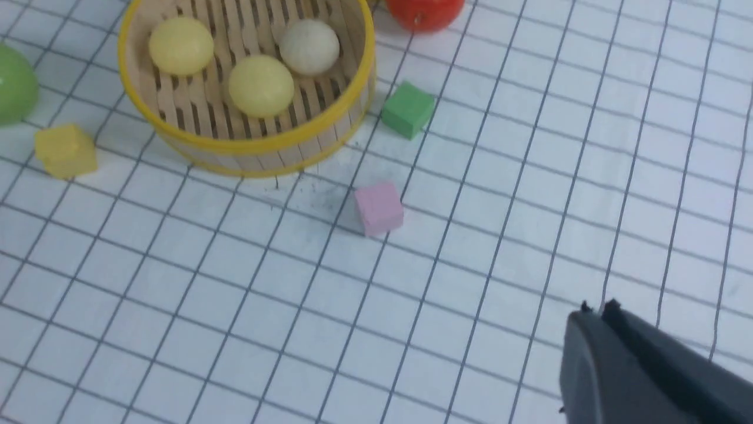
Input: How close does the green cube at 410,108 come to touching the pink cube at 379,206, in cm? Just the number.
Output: 6.1
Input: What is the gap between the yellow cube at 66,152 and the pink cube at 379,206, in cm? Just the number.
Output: 24.0
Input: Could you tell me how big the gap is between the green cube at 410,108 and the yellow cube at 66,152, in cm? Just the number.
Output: 26.0
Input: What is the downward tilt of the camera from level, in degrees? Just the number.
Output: 70
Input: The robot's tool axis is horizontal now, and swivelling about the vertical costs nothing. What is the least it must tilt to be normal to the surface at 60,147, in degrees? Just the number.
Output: 88
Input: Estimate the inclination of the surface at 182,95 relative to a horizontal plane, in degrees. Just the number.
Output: 3
